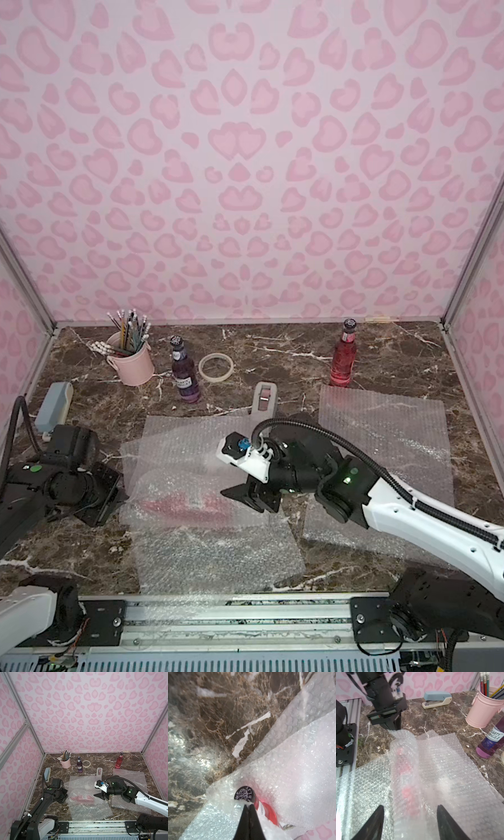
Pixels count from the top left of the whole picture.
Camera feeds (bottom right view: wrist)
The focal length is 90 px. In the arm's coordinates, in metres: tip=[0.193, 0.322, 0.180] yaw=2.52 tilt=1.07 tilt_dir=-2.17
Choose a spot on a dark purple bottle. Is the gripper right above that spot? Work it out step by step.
Dark purple bottle: pixel (502, 730)
Where the gripper would land: (411, 819)
Gap right in the picture ≈ 0.236 m
Gap up in the picture ≈ 0.180 m
Picture right, in the arm's axes = (cos(yaw), sin(yaw)) = (cos(2.52), sin(2.52)) = (-0.813, 0.582)
Picture up, in the arm's axes = (-sin(yaw), cos(yaw)) = (-0.582, -0.813)
Move = gap right × picture right + gap up × picture up = 0.236 × (-0.813, 0.582) + 0.180 × (-0.582, -0.813) = (-0.297, -0.009) m
Goal = tip + move = (0.193, 0.322) + (-0.297, -0.009) = (-0.104, 0.313) m
Length of the move = √((-0.297)² + (-0.009)²) = 0.297 m
Lined up (within 0.02 m)? 0.297 ≥ 0.02, so no
